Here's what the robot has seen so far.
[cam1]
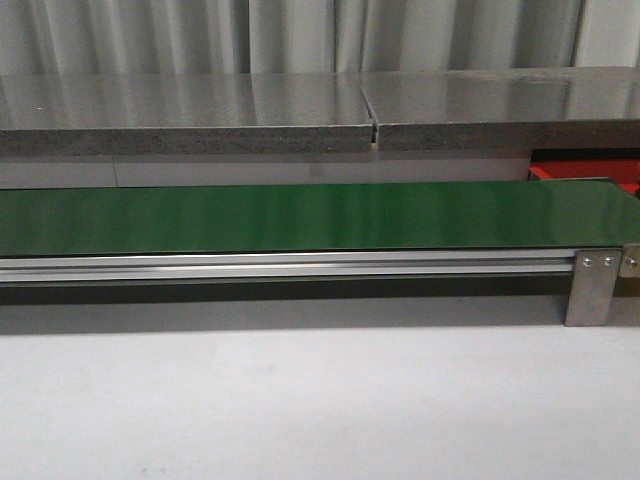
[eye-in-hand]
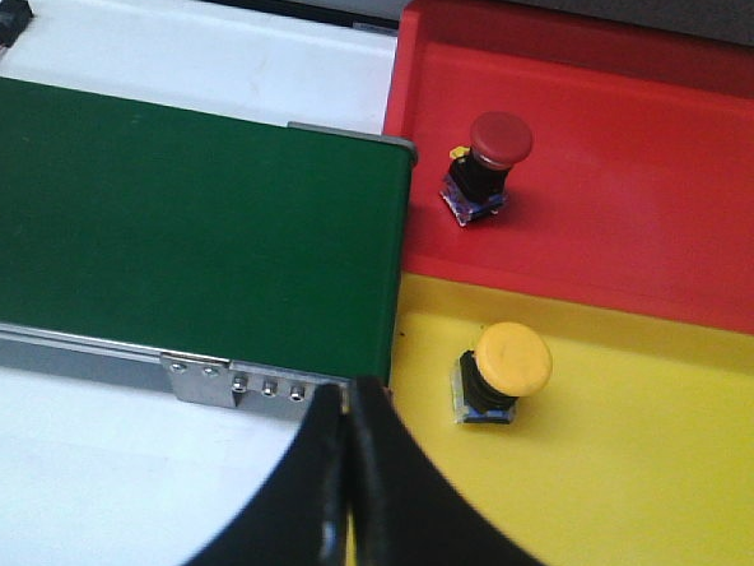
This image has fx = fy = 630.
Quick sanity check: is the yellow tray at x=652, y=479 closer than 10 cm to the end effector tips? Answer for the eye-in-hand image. no
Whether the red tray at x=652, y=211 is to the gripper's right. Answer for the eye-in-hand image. yes
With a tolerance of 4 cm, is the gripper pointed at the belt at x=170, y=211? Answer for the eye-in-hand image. no
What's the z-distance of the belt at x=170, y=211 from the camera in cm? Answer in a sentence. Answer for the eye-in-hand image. Seen from the camera, the belt at x=170, y=211 lies at a depth of 34.0 cm.
